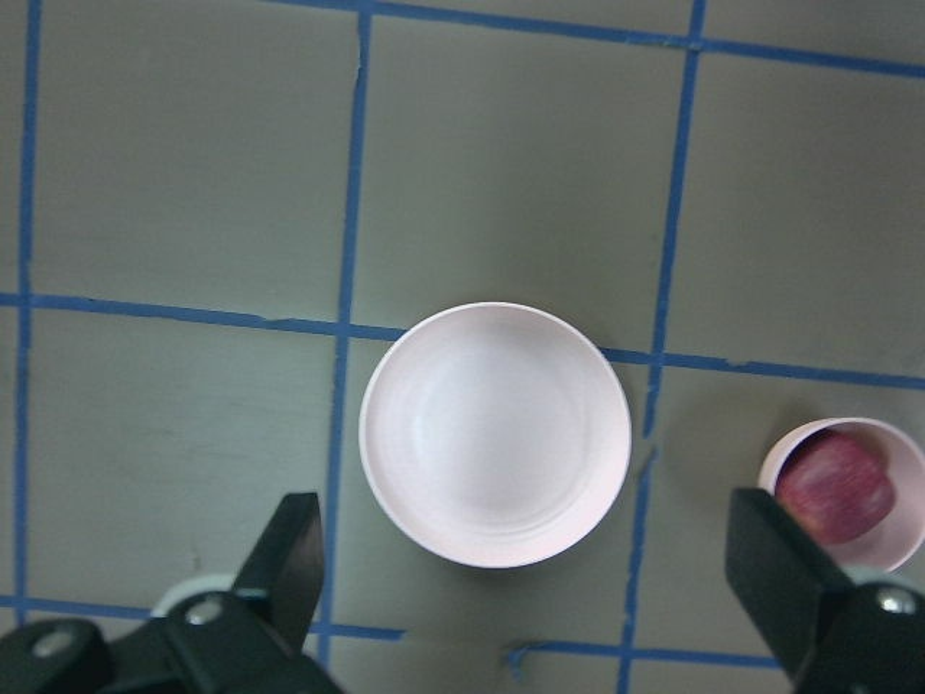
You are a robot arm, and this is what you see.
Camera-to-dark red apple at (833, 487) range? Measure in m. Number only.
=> 0.474
